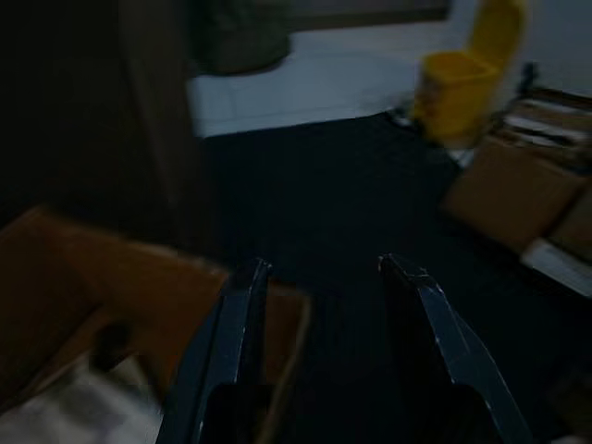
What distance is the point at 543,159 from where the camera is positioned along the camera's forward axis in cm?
92.4

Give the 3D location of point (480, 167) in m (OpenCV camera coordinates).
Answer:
(0.472, -0.139, 1.005)

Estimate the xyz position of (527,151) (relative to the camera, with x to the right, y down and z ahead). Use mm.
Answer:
(556, -170, 937)

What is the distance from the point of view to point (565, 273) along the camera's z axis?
909 mm

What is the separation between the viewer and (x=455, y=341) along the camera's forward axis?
0.240 feet

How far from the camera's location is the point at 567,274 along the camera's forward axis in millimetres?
907

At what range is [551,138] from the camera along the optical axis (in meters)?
0.919

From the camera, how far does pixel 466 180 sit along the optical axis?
1033mm

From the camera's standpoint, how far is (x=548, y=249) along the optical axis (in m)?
0.945

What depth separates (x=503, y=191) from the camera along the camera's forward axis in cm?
97.9

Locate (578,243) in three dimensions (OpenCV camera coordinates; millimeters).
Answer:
(652, 54, 899)

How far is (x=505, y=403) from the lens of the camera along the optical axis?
0.210 feet

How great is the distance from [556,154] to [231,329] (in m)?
1.057

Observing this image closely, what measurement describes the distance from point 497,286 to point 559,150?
1.173 ft

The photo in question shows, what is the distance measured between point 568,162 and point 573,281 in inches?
11.07
